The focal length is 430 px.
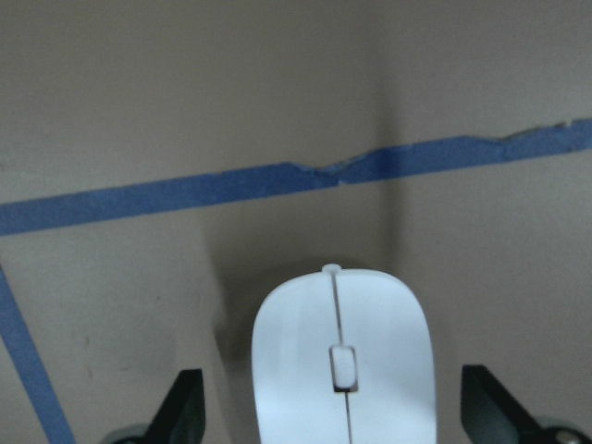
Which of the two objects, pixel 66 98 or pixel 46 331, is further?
pixel 46 331

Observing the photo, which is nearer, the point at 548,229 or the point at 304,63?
the point at 304,63

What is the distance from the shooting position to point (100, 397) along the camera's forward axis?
15.7 centimetres

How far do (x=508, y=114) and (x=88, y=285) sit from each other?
14.2cm

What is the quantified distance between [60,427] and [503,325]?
0.168 meters

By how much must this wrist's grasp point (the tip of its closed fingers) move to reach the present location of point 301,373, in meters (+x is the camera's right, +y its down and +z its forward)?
(-0.011, -0.011, -0.028)

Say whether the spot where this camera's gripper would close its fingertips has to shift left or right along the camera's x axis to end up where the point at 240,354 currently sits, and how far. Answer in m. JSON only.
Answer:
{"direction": "left", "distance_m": 0.032}

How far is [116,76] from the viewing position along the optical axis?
120 millimetres

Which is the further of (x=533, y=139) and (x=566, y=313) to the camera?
(x=566, y=313)

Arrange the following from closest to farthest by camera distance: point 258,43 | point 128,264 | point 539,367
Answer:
point 258,43 → point 128,264 → point 539,367

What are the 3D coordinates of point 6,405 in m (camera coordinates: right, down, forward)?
(-0.107, 0.068, 0.157)

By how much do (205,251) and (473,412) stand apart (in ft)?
0.325

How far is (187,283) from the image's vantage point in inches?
5.62

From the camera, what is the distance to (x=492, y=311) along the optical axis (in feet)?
0.495

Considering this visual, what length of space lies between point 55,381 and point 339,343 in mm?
105

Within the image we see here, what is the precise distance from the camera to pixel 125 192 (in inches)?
5.17

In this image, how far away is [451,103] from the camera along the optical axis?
4.96 inches

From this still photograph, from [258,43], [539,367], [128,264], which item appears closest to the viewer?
[258,43]

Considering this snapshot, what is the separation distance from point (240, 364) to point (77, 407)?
0.208 ft

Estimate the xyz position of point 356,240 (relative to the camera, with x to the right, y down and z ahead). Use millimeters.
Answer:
(19, 6, 140)

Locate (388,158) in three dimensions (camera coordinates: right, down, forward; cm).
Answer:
(2.8, -1.9, 13.1)

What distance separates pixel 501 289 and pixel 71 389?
15.7 centimetres

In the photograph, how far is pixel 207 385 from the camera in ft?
0.515

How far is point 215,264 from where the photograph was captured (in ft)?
0.462

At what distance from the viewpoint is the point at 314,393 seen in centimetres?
13.3

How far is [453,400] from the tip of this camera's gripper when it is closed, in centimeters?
4.9

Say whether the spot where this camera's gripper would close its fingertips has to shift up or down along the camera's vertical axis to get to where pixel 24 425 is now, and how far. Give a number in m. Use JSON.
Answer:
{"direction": "down", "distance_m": 0.019}
